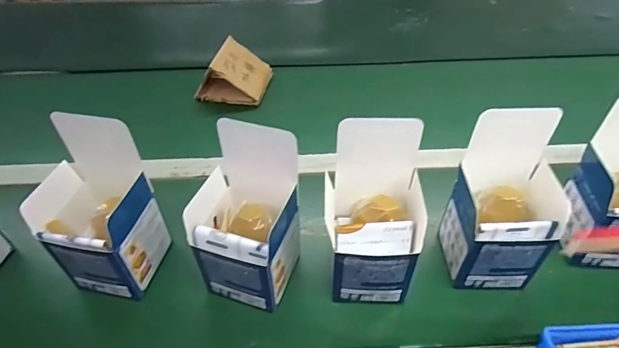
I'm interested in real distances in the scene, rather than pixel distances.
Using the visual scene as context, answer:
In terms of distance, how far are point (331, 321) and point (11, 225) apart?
16.09 inches

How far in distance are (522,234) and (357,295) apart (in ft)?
0.575

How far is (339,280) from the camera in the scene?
0.410m

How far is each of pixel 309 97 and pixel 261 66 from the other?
0.430 ft

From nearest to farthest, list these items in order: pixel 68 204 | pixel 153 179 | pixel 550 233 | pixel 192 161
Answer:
pixel 550 233
pixel 68 204
pixel 153 179
pixel 192 161

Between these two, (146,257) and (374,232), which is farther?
(146,257)

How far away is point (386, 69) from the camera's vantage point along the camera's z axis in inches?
32.30

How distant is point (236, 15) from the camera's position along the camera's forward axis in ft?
3.776

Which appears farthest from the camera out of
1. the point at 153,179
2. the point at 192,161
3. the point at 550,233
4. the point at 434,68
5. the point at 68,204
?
the point at 434,68

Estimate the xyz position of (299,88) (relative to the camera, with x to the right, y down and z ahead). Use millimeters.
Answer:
(-20, -171, 790)

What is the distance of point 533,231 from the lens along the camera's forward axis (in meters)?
0.387

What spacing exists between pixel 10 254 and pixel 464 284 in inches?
20.87

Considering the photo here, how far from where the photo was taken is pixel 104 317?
1.687ft

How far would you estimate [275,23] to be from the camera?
1258 millimetres

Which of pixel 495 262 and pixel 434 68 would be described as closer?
pixel 495 262

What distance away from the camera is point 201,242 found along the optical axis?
15.08 inches

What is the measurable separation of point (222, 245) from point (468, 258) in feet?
0.817

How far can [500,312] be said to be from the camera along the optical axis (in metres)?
0.483

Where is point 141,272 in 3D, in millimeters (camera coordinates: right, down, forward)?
(-182, 107, 430)

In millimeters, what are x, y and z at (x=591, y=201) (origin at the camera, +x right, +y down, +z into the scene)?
(304, 30, 427)

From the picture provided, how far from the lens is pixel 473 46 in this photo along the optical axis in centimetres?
82.6

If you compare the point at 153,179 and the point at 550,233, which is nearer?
the point at 550,233

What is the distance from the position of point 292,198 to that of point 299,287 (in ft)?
0.518
